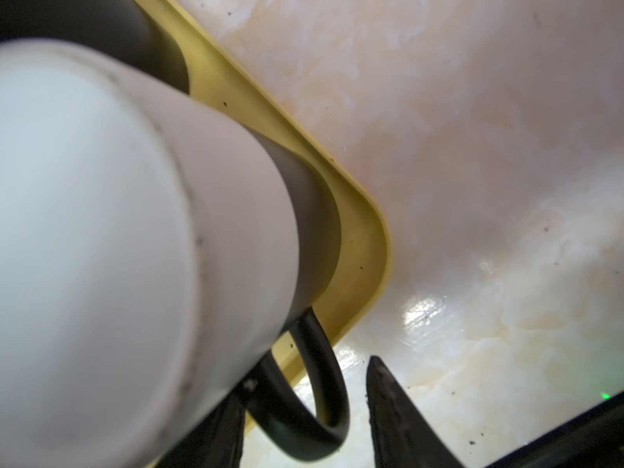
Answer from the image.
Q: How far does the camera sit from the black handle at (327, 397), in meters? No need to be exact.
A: It's about 0.10m away.
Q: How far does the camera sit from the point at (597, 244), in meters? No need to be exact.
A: It's about 0.12m away.
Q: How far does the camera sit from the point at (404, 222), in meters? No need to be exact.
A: It's about 0.13m away.
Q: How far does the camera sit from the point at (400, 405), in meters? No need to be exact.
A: It's about 0.07m away.
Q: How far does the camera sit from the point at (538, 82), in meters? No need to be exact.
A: It's about 0.12m away.
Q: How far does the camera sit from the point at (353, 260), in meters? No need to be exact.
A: It's about 0.13m away.
